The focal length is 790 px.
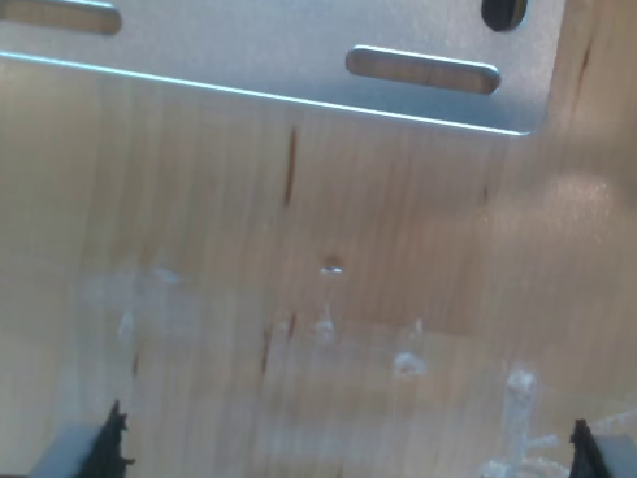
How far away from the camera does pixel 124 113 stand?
165mm

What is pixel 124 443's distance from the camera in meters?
0.17

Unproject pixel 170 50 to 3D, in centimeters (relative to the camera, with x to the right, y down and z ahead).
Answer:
(-2.9, -3.7, 15.9)

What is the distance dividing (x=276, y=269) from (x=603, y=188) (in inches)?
2.76

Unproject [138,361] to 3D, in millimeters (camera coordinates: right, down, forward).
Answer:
(-38, 26, 170)

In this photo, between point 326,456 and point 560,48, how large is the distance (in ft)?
0.32

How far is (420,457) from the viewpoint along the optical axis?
0.557 ft

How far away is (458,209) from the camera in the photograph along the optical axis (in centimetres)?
16.4

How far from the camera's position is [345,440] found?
0.558ft

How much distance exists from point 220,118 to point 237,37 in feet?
0.06

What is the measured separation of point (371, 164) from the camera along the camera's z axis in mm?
163

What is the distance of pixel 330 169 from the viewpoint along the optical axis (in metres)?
0.16

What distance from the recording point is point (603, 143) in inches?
6.34

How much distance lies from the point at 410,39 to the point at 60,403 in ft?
0.35

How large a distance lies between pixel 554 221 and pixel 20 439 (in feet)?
0.40

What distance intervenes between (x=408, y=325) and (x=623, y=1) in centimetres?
7.9

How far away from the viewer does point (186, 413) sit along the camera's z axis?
0.561 ft

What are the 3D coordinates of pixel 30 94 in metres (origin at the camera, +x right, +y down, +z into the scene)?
(-0.058, -0.029, 0.165)
